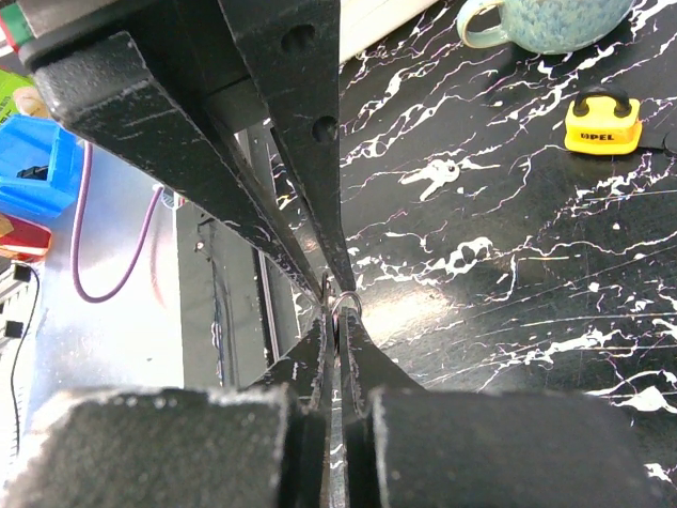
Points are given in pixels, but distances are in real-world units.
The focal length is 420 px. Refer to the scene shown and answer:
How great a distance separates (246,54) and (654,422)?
318 millimetres

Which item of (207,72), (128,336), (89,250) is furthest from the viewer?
(89,250)

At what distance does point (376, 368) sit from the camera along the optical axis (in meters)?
0.09

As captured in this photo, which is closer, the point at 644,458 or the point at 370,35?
the point at 644,458

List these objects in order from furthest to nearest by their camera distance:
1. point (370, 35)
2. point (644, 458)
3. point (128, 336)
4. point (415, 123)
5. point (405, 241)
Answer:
point (128, 336) > point (370, 35) > point (415, 123) > point (405, 241) > point (644, 458)

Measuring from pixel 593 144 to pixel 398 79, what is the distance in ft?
0.72

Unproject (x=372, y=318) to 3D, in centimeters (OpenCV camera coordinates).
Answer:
(3.1, 5.9, 38.6)

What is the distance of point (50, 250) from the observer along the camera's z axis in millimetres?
748

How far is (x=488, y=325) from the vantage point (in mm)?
332

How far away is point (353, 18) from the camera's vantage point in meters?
0.45

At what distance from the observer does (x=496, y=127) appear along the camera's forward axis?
38.2 cm

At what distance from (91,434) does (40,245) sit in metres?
0.87

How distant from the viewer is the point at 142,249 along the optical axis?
23.74 inches

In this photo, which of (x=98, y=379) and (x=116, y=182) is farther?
(x=116, y=182)

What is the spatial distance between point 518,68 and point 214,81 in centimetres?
36.5

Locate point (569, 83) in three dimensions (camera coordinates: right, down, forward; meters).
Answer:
(0.201, -0.147, 0.359)

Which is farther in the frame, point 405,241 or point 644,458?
point 405,241

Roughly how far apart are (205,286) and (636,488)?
1.683 feet

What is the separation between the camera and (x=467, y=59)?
1.382 feet

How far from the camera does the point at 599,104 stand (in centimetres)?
29.8

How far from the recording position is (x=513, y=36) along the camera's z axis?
1.206 ft

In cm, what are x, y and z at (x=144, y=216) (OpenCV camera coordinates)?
(-28.9, -5.6, 62.5)

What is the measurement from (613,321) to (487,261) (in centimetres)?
9.9
